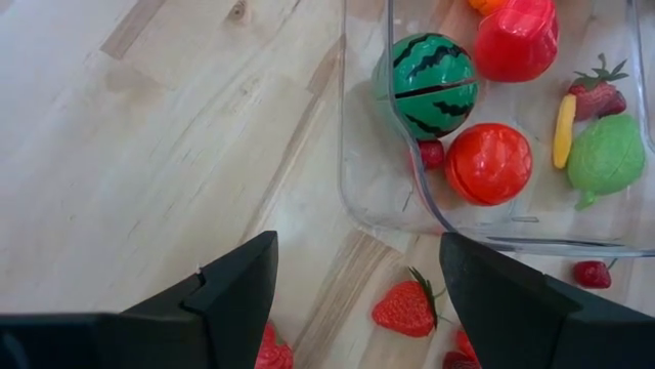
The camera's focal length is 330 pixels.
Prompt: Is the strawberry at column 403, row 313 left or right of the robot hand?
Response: Right.

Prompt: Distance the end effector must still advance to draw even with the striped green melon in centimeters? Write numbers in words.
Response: Nine centimetres.

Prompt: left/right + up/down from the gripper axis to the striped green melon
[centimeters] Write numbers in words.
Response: Right: five centimetres / up: five centimetres.

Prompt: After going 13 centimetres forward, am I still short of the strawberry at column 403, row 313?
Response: No.

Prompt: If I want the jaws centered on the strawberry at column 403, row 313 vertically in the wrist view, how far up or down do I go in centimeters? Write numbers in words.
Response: Down: eight centimetres.

